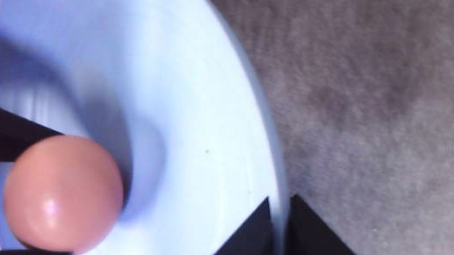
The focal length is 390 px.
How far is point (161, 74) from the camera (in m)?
0.160
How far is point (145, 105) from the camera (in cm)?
17.0
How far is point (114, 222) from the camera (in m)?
0.176
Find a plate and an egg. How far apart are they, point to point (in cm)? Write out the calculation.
Plate: at (119, 56), depth ≈ 17.2 cm
Egg: at (62, 195), depth ≈ 15.5 cm
Difference across the image ≈ 5.9 cm
Depth difference = 17.2 - 15.5 = 1.7 cm
Total distance = √(difference across the image² + depth difference²) = √(5.9² + 1.7²) = 6.1 cm
